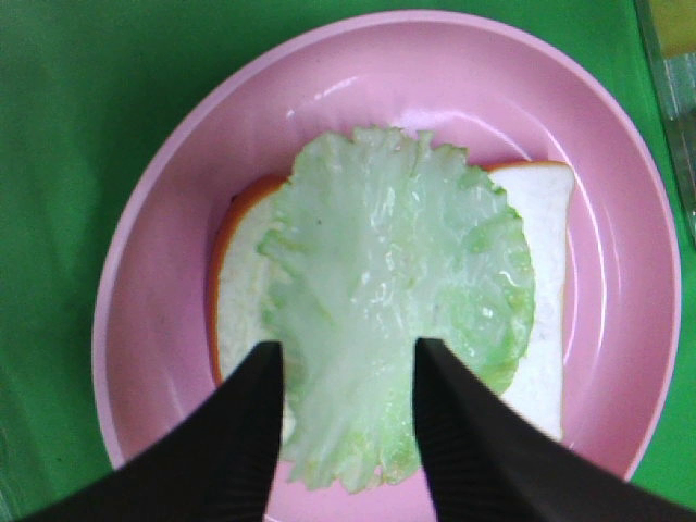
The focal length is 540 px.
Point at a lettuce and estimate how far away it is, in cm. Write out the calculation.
Pixel: (395, 244)
Edges: (263, 323), (533, 284)
Apparent span = √((533 − 263)² + (323 − 284)²) = 273 px
Real span ≈ 9.3 cm
Distance from the camera = focal length × real span ÷ apparent span = 540 × 9.3 ÷ 273 = 18.4 cm
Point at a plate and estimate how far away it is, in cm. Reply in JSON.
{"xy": [462, 76], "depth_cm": 18.8}
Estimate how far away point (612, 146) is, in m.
0.20
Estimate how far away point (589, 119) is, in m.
0.20
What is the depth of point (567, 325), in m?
0.22
